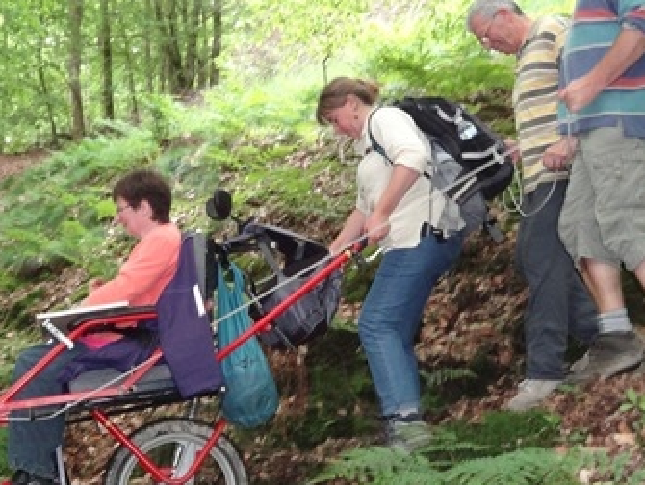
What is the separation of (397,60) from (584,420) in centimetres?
415

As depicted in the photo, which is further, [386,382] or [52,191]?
[52,191]

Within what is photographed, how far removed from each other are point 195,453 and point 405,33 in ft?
24.3

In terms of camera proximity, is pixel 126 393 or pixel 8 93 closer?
pixel 126 393

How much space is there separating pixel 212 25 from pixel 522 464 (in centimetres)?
1866

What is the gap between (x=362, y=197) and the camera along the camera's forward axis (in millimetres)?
5028

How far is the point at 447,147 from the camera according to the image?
15.9 ft

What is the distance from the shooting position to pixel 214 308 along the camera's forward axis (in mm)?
4657

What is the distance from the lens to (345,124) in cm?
492

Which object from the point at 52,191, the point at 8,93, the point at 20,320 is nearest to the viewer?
the point at 20,320

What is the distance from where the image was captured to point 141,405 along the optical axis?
4419 millimetres

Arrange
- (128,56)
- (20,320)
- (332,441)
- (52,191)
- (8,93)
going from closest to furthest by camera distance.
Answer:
(332,441) → (20,320) → (52,191) → (8,93) → (128,56)

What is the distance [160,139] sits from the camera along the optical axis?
43.6ft

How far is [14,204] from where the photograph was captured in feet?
45.7

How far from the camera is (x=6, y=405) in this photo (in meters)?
4.13

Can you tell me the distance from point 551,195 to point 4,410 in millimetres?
3229

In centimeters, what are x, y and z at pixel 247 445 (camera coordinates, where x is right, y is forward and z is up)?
(-52, 569, -141)

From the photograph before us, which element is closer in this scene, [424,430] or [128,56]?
[424,430]

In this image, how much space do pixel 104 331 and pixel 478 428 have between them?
84.0 inches

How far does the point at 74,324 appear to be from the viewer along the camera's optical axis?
4240 mm

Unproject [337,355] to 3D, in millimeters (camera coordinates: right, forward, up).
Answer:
(107, 6086, -826)

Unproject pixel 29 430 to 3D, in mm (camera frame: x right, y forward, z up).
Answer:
(-1582, 4371, -1015)

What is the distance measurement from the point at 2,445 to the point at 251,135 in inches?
220
